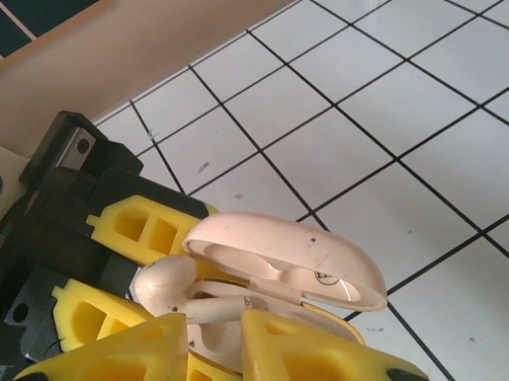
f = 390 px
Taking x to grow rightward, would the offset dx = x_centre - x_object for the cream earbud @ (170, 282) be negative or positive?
positive
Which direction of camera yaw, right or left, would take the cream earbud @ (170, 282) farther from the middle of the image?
right
